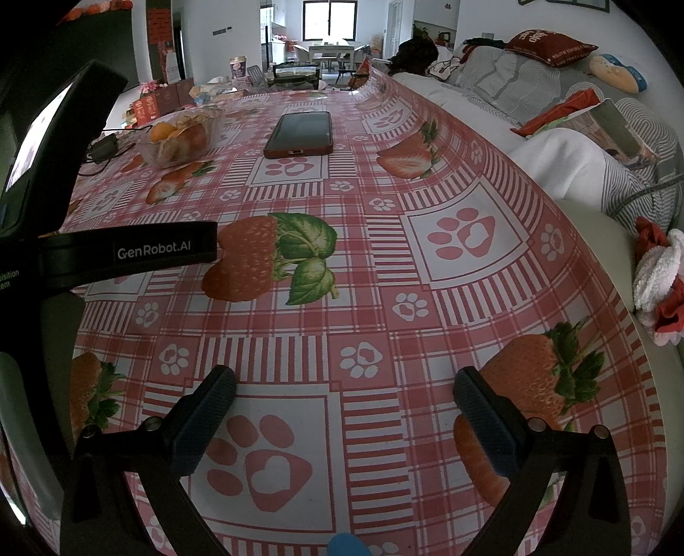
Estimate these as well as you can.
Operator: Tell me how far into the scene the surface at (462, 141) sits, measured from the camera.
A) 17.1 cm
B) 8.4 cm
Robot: A
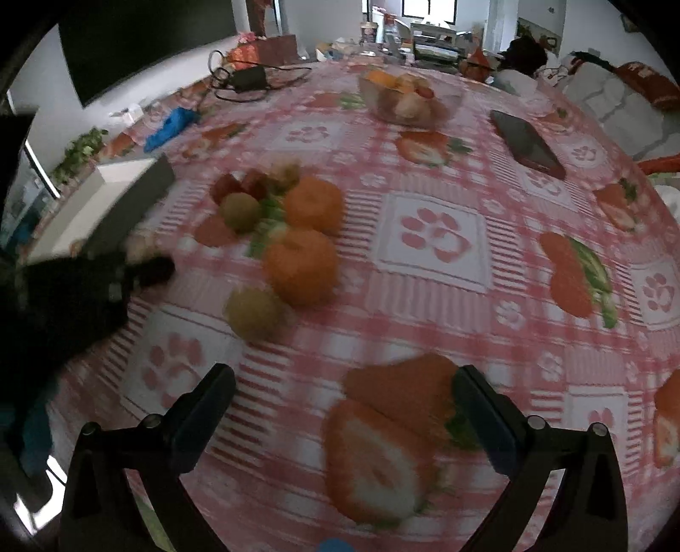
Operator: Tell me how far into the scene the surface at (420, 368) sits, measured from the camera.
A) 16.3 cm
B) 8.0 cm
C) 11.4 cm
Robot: C
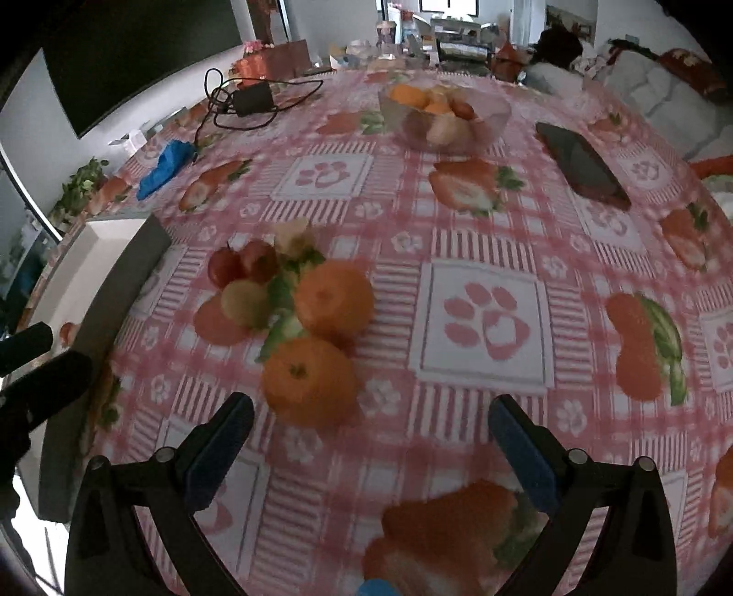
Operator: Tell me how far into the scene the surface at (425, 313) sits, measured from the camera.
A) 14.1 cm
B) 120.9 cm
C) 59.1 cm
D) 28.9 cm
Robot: A
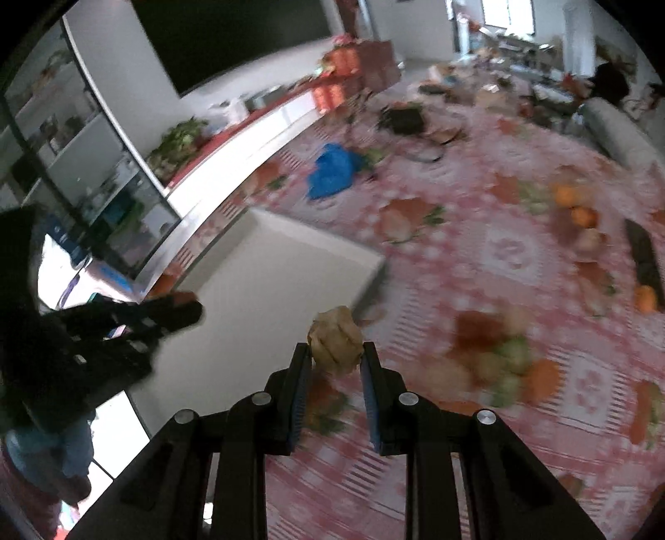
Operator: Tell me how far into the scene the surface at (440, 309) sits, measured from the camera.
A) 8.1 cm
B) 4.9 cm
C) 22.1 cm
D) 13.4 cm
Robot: C
